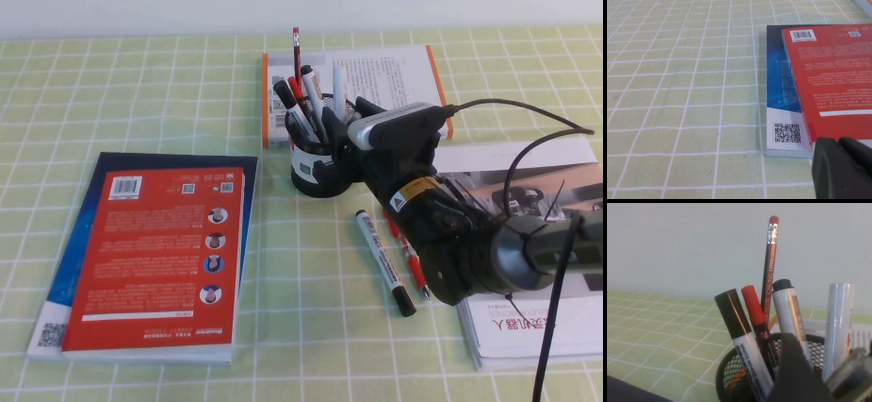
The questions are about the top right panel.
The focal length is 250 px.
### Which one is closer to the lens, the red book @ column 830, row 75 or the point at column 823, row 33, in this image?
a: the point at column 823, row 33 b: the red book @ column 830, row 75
b

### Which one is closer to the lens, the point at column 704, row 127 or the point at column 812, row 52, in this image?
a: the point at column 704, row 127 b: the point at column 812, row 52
a

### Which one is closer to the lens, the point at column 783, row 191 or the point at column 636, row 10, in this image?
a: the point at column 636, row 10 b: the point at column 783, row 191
b

